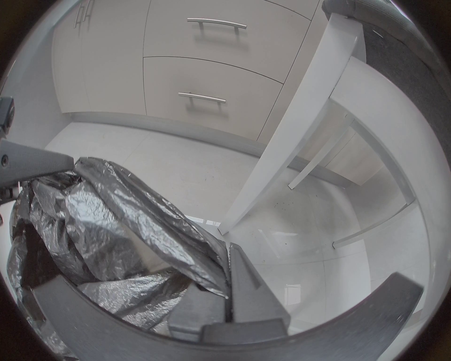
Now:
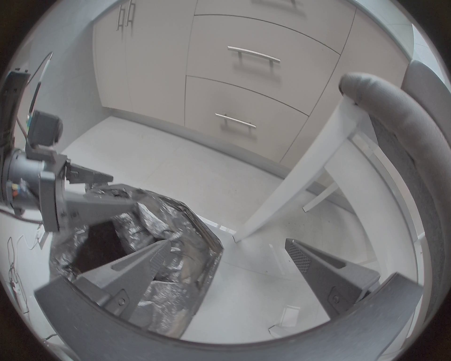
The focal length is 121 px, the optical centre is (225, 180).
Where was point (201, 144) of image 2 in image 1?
[168, 133]
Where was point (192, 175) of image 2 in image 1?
[161, 168]
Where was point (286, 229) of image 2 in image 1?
[275, 210]
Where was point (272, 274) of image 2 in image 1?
[270, 262]
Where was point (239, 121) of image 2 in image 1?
[206, 97]
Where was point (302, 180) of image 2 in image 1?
[299, 127]
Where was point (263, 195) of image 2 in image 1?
[244, 178]
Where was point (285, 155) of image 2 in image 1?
[262, 131]
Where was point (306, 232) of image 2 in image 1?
[296, 210]
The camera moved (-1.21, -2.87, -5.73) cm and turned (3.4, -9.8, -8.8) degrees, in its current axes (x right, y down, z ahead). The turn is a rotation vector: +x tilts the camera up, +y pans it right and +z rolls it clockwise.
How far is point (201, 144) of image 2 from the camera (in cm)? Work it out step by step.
Same point in image 1: (168, 133)
Lens distortion: too large to triangulate
Depth by eye ~ 63.5 cm
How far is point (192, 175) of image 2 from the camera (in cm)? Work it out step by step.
Same point in image 1: (161, 168)
Lens distortion: too large to triangulate
Depth by eye ~ 50.0 cm
